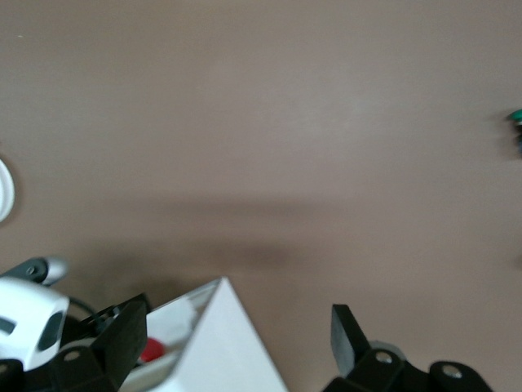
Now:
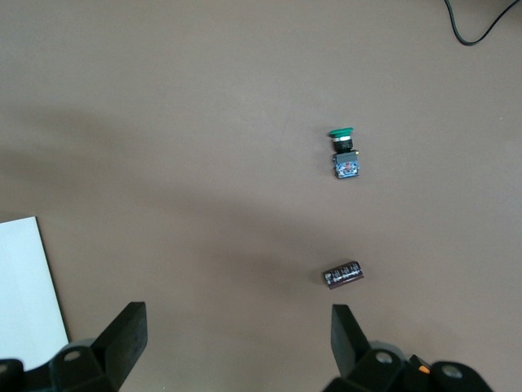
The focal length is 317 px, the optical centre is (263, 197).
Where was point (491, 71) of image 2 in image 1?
out of view
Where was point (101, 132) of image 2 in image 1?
[273, 178]
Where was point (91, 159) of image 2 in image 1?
[268, 207]
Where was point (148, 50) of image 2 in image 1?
[303, 86]
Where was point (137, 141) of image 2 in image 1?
[311, 177]
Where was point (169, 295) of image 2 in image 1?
[373, 317]
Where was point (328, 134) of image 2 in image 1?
[507, 118]
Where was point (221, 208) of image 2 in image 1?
[409, 220]
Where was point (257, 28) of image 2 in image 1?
[409, 34]
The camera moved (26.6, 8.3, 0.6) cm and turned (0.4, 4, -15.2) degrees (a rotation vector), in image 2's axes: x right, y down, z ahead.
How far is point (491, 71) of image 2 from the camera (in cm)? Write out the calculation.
Same point in image 1: out of view, so can't triangulate
Depth ≈ 50.2 cm
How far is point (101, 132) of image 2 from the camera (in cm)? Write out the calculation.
Same point in image 1: (273, 178)
Lens distortion: small
Corrected for the turn = (273, 178) rotated by (-0.4, -4, 15.2) degrees = (255, 181)
Disparity in x = 255 - 101 = 154 px
Pixels from centre = 255 - 263 = -8 px
Depth = (focal length · move right - pixels from centre · move ahead) / disparity = (317 · 26.6 - (-8) · 0.6) / 154 = (8432.2 - (-4.8)) / 154 = 8437 / 154 = 54.8 cm
